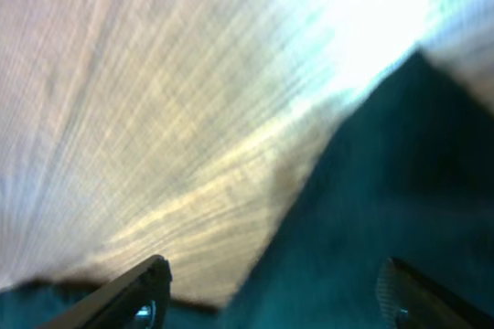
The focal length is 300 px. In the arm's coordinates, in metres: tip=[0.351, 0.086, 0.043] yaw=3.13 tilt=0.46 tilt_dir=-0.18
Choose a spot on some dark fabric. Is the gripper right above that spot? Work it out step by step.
Dark fabric: pixel (432, 192)
Going straight down, the gripper lands at: (323, 202)
Offset right in the picture ≈ 0.044 m
Offset up in the picture ≈ 0.016 m
Picture right, in the arm's axes = (cos(yaw), sin(yaw)) = (cos(3.13), sin(3.13)) = (-1.000, 0.012)
Picture up, in the arm's axes = (-sin(yaw), cos(yaw)) = (-0.012, -1.000)
Move = offset right × picture right + offset up × picture up = 0.044 × (-1.000, 0.012) + 0.016 × (-0.012, -1.000) = (-0.044, -0.015) m
Goal = tip + move = (0.351, 0.086) + (-0.044, -0.015) = (0.307, 0.071) m
Distance to move = √((-0.044)² + (-0.015)²) = 0.046 m
Lined up (within 0.02 m)? 0.046 ≥ 0.02, so no
